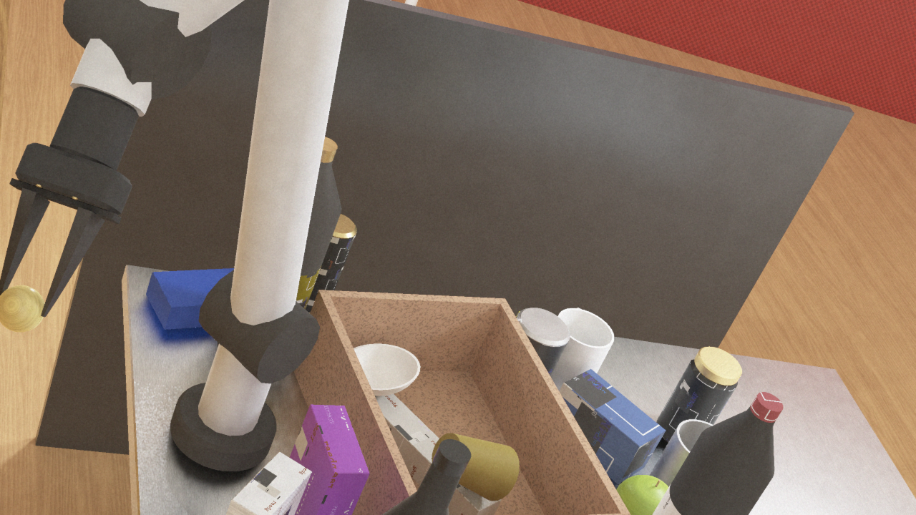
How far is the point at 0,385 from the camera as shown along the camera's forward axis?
2.421 m

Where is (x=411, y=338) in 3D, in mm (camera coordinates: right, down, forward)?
(-58, 103, 1783)

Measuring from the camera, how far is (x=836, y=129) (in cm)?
228.8

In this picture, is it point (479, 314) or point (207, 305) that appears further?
point (479, 314)

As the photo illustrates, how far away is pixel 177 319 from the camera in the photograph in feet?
5.641

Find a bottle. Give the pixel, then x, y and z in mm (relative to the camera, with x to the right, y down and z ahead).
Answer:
(727,465), at (283, 218, 1481)

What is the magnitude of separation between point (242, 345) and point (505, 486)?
1.115 feet

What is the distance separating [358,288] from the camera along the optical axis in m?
2.280

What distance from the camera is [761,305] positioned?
3572 mm

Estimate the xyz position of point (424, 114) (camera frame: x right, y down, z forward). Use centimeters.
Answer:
(-5.0, -21.3, 210.3)

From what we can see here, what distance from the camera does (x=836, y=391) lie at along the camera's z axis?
215.1 centimetres

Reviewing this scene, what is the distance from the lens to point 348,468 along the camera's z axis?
4.492ft

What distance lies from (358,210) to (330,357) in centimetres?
57.0

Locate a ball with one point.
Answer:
[21, 308]

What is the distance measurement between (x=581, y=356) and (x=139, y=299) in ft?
1.876

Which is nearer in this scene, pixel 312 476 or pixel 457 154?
pixel 312 476

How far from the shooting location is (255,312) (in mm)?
1455

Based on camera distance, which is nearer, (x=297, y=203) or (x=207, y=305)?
(x=297, y=203)

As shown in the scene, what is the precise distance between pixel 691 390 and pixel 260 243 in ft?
2.297
